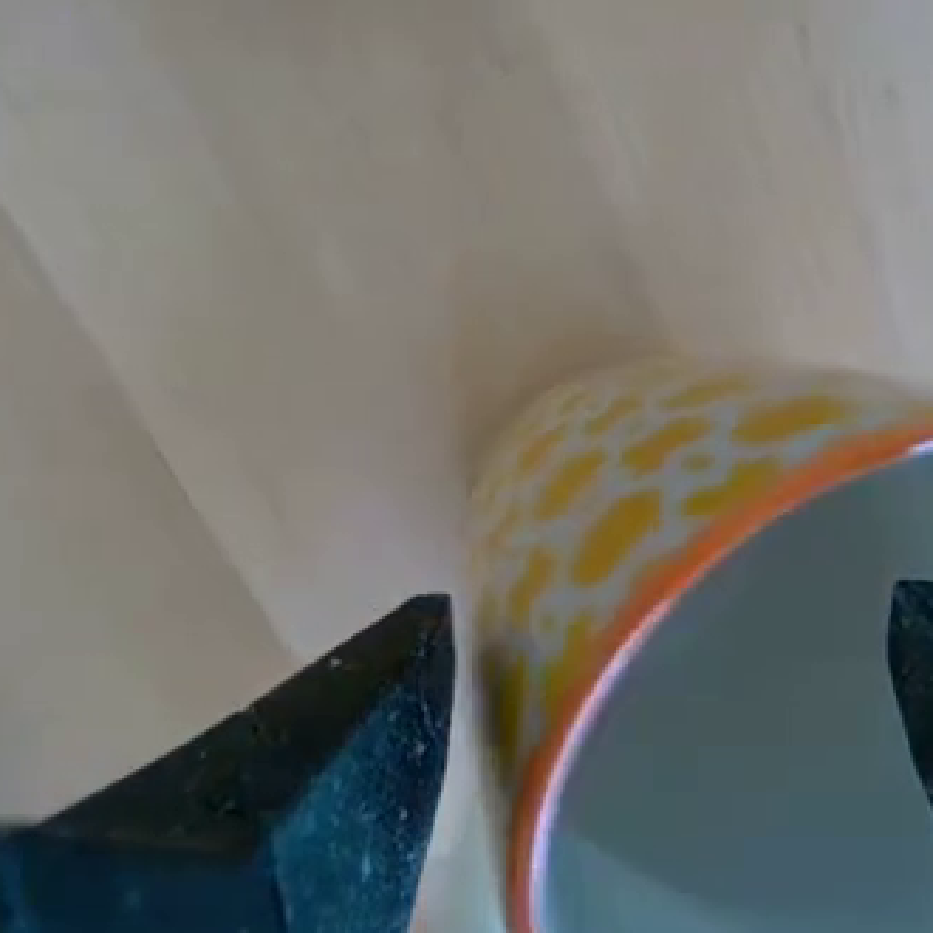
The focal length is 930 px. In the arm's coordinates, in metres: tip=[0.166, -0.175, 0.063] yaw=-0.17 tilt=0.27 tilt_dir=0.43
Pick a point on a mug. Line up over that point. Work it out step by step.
Mug: pixel (711, 504)
Where the gripper would land: (527, 502)
Offset right in the picture ≈ -0.003 m
Offset up in the picture ≈ 0.023 m
Picture right, in the arm's axes = (cos(yaw), sin(yaw)) = (cos(-0.17), sin(-0.17)) = (0.986, -0.169)
Picture up, in the arm's axes = (-sin(yaw), cos(yaw)) = (0.169, 0.986)
Move = offset right × picture right + offset up × picture up = -0.003 × (0.986, -0.169) + 0.023 × (0.169, 0.986) = (0.001, 0.023) m
Target = tip + move = (0.166, -0.175) + (0.001, 0.023) = (0.167, -0.152) m
Length of the move = √(0.001² + 0.023²) = 0.023 m
Lined up before the move (within 0.02 m)? 0.023 ≥ 0.02, so no
